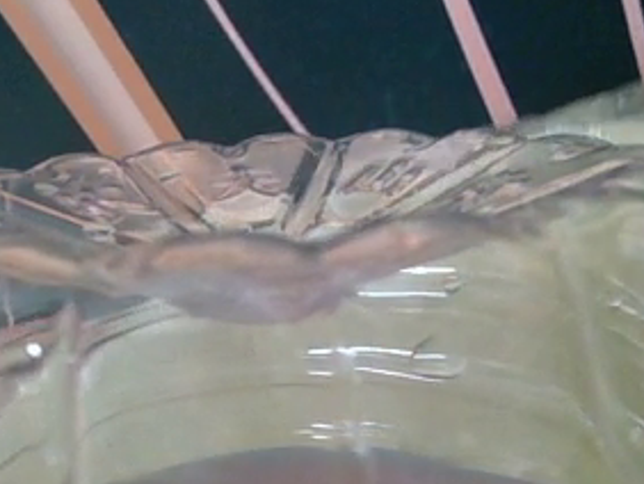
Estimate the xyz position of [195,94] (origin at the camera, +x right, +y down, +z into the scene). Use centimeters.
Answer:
(-5.4, -6.1, 39.0)

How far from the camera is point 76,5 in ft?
1.211

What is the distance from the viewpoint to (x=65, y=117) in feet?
1.345

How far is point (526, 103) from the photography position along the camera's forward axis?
366 mm

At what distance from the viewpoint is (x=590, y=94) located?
0.359 meters

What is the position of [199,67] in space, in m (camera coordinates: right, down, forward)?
(-0.050, -0.070, 0.379)

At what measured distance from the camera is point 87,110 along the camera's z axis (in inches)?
15.97

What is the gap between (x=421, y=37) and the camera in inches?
13.93

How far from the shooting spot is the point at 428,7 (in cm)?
34.5

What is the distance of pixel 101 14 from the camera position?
1.212 feet

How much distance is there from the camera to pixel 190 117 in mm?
399

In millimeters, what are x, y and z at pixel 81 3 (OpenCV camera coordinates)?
(-95, -93, 368)
